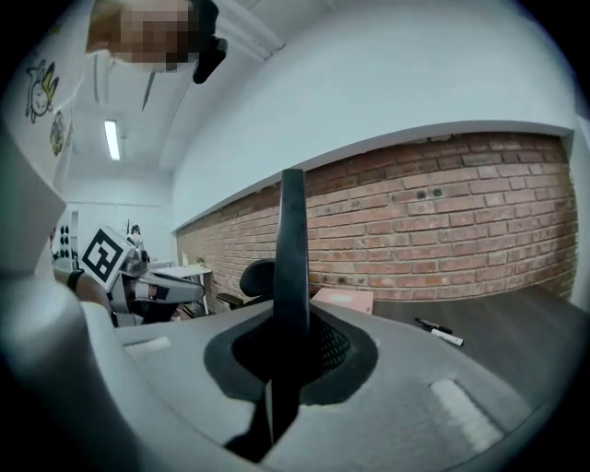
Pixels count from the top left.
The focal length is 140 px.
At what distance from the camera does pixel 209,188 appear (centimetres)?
approximately 119.1 centimetres
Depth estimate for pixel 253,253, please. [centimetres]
approximately 101.0 centimetres
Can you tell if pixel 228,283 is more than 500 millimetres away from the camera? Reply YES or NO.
YES
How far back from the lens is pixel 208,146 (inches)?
approximately 50.1 inches
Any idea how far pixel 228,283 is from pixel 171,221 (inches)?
approximately 95.4 inches
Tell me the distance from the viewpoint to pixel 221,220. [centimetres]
approximately 130.0 centimetres
